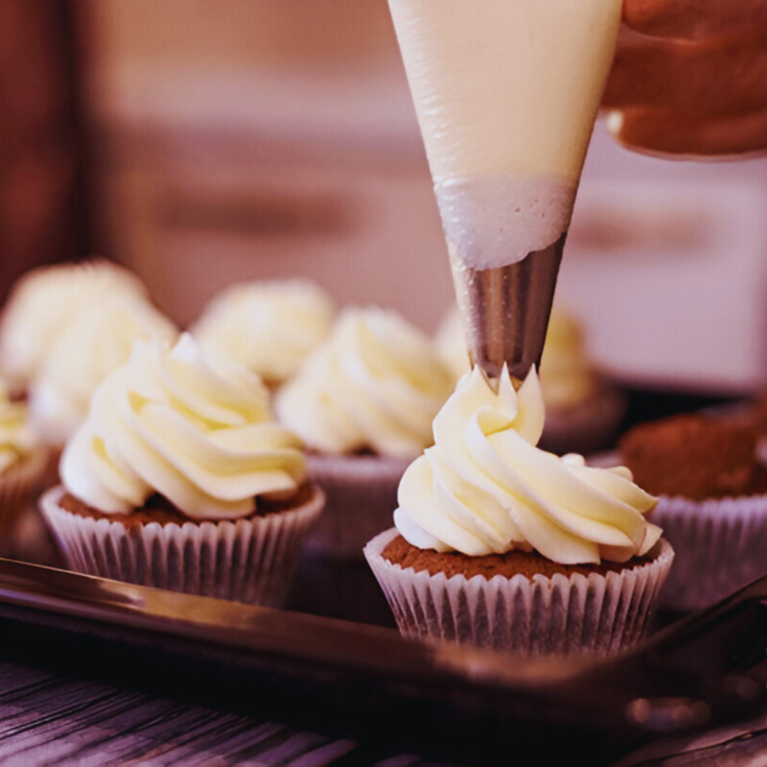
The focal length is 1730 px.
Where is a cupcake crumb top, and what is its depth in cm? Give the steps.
Location: (494, 564)
Endpoints: (381, 553), (645, 564)
Span in pixels = √((645 - 381)² + (564 - 553)²) = 264 px
Actual span ≈ 6.0 cm
Depth = focal length · actual span / span in pixels = 1730 · 6.0 / 264 = 39.3 cm
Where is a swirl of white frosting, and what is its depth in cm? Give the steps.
Location: (515, 486)
Endpoints: (423, 455), (659, 535)
Span in pixels = √((659 - 423)² + (535 - 455)²) = 249 px
Actual span ≈ 5.7 cm
Depth = focal length · actual span / span in pixels = 1730 · 5.7 / 249 = 39.6 cm
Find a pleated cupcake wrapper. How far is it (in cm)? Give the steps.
Location: (525, 605)
Endpoints: (387, 596), (653, 612)
Span in pixels = √((653 - 387)² + (612 - 596)²) = 266 px
Actual span ≈ 6.1 cm
Depth = focal length · actual span / span in pixels = 1730 · 6.1 / 266 = 39.7 cm
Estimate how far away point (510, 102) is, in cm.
37.4
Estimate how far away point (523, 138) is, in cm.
37.7
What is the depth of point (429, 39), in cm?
37.4
